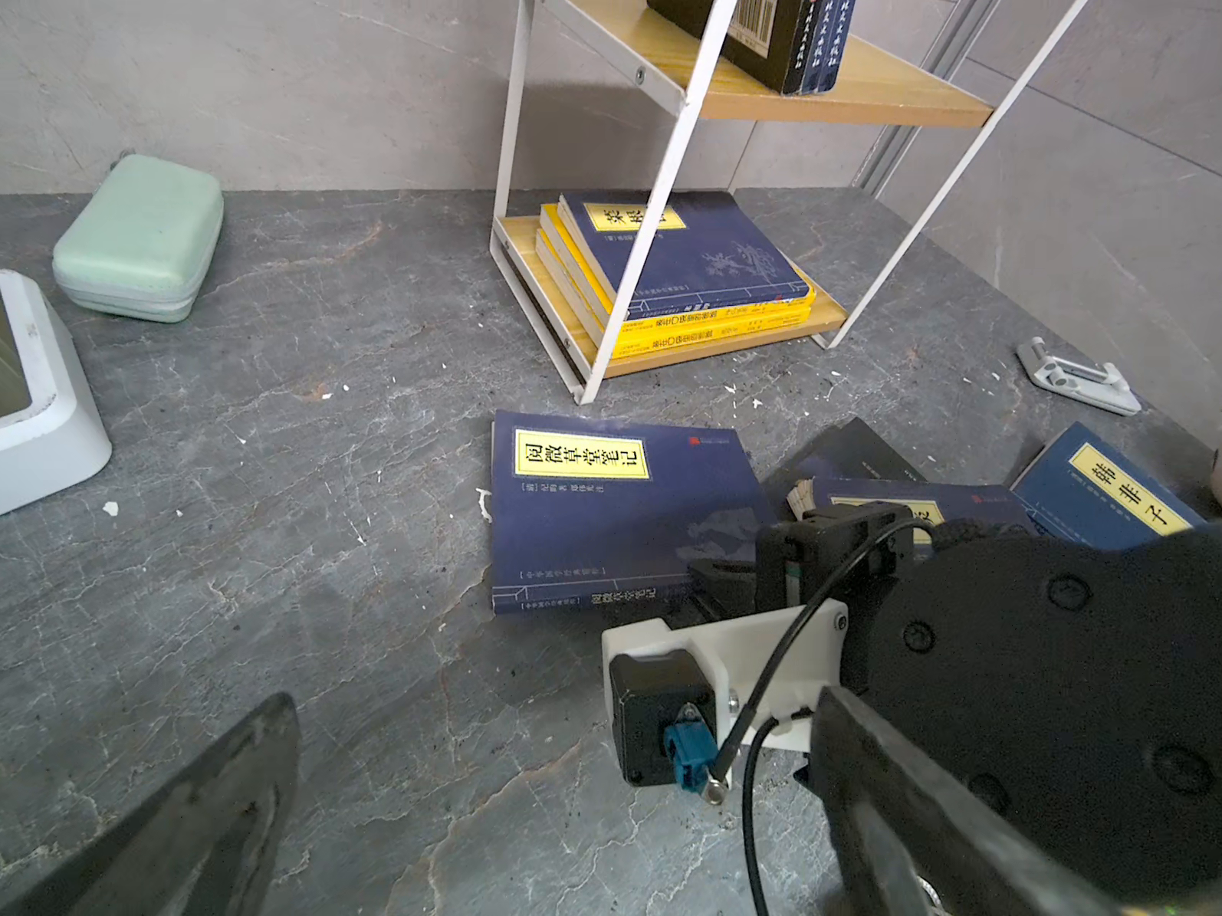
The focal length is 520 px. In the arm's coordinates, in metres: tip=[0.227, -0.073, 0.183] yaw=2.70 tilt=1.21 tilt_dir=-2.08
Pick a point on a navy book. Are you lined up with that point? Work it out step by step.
Navy book: pixel (616, 502)
Going straight down, the gripper lands at: (483, 853)
Gap right in the image ~ 0.068 m
Gap up in the image ~ 0.165 m
Image right, in the arm's axes = (cos(yaw), sin(yaw)) = (cos(2.70), sin(2.70)) = (-0.904, 0.427)
Image up, in the arm's axes = (-sin(yaw), cos(yaw)) = (-0.427, -0.904)
Move = gap right * image right + gap up * image up = 0.068 * (-0.904, 0.427) + 0.165 * (-0.427, -0.904) = (-0.132, -0.120) m
Target = tip + move = (0.227, -0.073) + (-0.132, -0.120) = (0.095, -0.193) m
Distance to move = sqrt((-0.132)**2 + (-0.120)**2) = 0.178 m
Lined up (within 0.02 m)? 0.178 >= 0.02, so no
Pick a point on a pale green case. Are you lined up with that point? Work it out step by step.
Pale green case: pixel (131, 256)
Going straight down, the gripper lands at: (483, 853)
Gap right in the image ~ -0.265 m
Gap up in the image ~ 0.291 m
Image right, in the arm's axes = (cos(yaw), sin(yaw)) = (cos(2.70), sin(2.70)) = (-0.904, 0.427)
Image up, in the arm's axes = (-sin(yaw), cos(yaw)) = (-0.427, -0.904)
Move = gap right * image right + gap up * image up = -0.265 * (-0.904, 0.427) + 0.291 * (-0.427, -0.904) = (0.115, -0.376) m
Target = tip + move = (0.227, -0.073) + (0.115, -0.376) = (0.342, -0.449) m
Distance to move = sqrt(0.115**2 + (-0.376)**2) = 0.393 m
Lined up (within 0.02 m)? 0.393 >= 0.02, so no
